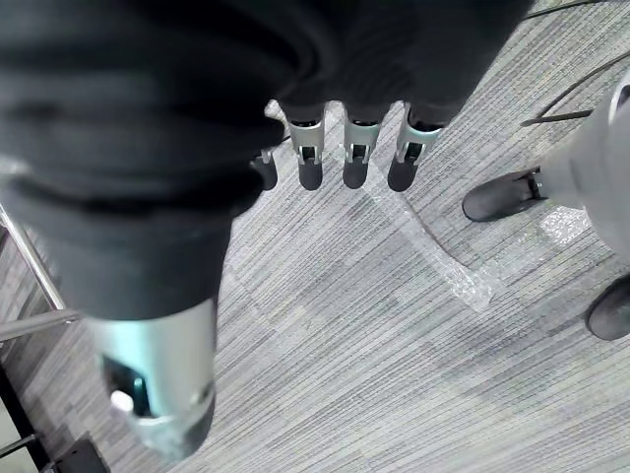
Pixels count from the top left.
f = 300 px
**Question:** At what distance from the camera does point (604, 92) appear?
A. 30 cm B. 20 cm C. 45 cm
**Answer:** C

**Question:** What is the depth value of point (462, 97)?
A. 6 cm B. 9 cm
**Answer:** B

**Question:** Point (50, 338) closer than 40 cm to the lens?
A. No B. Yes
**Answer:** A

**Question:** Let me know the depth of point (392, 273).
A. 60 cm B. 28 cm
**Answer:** A

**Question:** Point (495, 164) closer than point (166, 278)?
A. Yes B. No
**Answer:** B

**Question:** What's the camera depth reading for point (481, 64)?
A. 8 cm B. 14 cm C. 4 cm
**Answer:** A

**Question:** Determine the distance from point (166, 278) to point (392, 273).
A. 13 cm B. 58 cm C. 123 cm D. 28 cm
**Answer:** B

